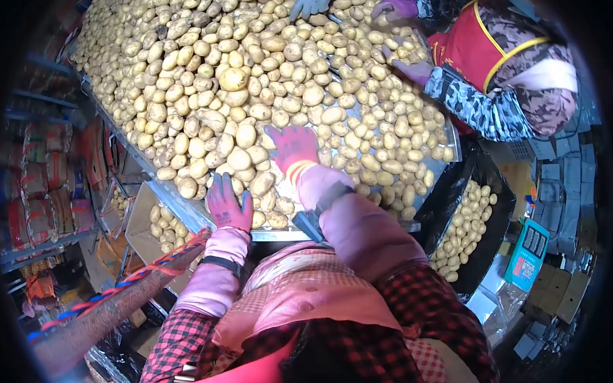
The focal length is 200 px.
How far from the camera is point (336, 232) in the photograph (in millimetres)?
318

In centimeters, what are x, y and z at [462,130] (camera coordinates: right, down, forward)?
(50.5, -19.9, 48.9)

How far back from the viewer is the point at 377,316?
16.2 cm

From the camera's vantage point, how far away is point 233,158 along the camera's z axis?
1.422 ft

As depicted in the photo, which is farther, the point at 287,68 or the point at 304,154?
the point at 287,68

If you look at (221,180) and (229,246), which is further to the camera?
(221,180)

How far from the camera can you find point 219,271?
1.117 ft

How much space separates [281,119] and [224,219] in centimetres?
27.3

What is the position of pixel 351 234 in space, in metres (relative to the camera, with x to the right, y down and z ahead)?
(0.069, 0.065, 0.301)

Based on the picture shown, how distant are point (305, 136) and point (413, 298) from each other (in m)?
0.36

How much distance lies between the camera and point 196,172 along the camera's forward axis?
455 millimetres

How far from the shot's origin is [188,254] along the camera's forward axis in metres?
0.33

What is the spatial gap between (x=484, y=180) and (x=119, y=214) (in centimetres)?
158.7

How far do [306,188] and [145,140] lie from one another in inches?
18.30

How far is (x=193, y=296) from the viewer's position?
269 mm

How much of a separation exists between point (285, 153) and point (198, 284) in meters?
0.30

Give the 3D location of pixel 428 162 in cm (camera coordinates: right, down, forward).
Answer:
(38.5, -9.2, 55.2)

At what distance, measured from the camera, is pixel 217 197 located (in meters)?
0.45

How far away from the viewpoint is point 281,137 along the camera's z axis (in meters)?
0.41

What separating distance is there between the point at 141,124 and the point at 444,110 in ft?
2.94

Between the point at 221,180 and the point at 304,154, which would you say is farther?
the point at 221,180
